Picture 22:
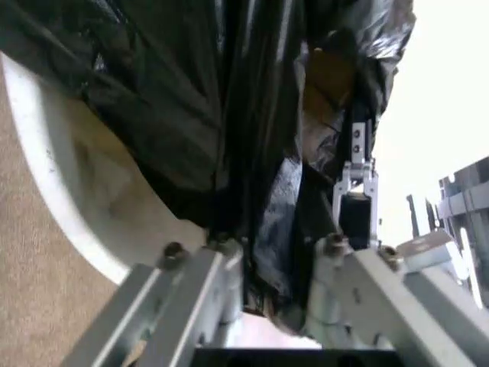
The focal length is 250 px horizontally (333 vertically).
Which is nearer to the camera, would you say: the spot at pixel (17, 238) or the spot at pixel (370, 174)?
the spot at pixel (370, 174)
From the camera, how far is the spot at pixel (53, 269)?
46.0 cm
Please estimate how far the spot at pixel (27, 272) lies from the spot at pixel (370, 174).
53.7 cm
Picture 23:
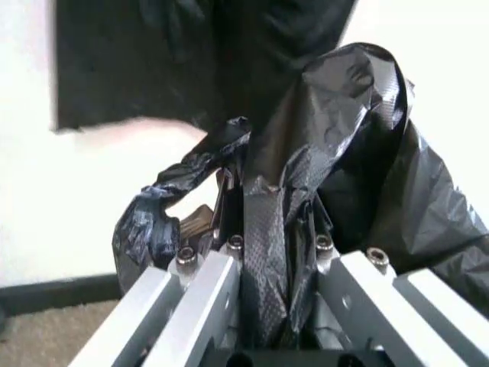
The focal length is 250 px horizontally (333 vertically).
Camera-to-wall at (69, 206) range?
35.5 cm
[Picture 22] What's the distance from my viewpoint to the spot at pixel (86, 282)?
51.6 cm
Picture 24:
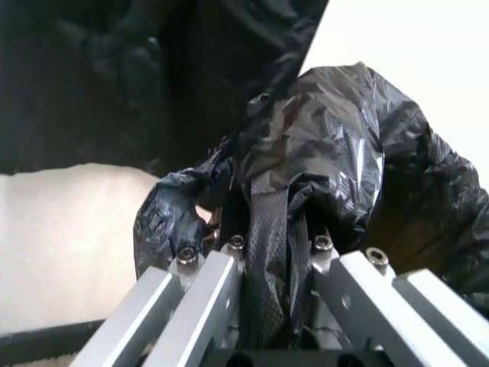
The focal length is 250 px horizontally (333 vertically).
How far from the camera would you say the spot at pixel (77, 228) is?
35.3 cm
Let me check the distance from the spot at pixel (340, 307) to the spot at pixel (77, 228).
38.3 cm
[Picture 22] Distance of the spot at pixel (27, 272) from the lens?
42.0 cm
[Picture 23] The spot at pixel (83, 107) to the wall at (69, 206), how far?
16.9 cm
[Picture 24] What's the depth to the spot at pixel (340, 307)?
8.2 cm
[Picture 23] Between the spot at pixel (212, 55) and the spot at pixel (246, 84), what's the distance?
5.3 cm
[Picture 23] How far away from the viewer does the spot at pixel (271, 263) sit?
9.0 cm
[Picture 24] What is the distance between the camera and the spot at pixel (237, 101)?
32.7 cm
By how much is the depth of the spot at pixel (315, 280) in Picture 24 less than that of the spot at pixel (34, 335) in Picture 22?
32.5 cm
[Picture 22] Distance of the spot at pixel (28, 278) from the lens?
42.0 cm
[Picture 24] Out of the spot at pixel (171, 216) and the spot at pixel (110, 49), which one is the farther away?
the spot at pixel (110, 49)
